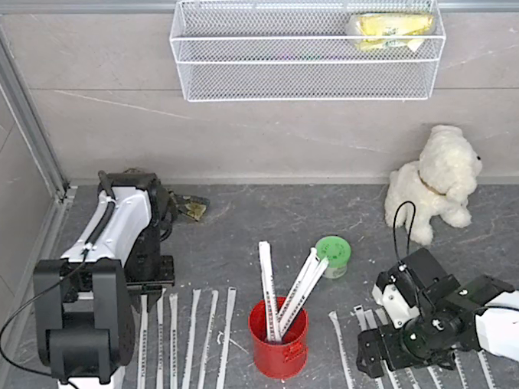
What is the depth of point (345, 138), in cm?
118.7
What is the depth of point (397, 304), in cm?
76.3
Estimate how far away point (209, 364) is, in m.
0.957
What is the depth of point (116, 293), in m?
0.608
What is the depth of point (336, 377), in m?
0.944
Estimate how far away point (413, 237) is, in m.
1.111
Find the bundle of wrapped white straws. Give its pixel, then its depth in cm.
(277, 318), 91.1 cm
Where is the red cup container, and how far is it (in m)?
(279, 360), 0.885 m
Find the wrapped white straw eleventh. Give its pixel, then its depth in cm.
(188, 357), 96.2 cm
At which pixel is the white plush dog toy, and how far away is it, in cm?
(439, 183), 101.7 cm
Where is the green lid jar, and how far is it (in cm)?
(337, 249), 105.3 cm
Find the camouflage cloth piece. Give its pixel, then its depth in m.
(195, 208), 1.165 m
